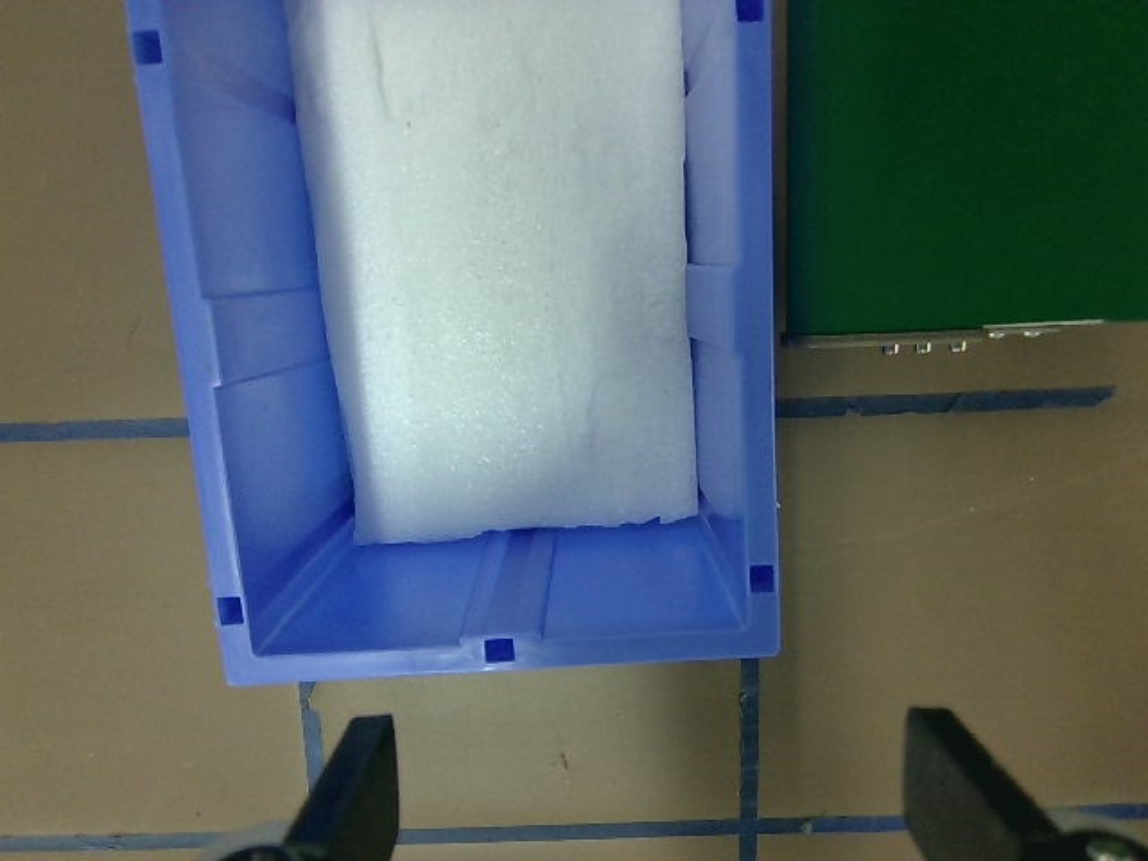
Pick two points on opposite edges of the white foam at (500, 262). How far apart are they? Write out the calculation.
Actual size ≈ 16.6 cm
Opposite edges: (321, 272), (683, 253)
Size in pixels = √((683 - 321)² + (272 - 253)²) = 362 px
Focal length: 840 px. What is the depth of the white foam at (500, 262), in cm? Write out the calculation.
Distance = focal length × actual size / size in pixels = 840 × 16.6 / 362 = 38.5 cm
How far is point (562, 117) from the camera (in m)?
0.370
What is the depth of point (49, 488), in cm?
43.7
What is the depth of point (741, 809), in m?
0.474
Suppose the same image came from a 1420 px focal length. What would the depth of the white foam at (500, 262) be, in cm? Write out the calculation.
Distance = focal length × actual size / size in pixels = 1420 × 16.6 / 362 = 65.1 cm
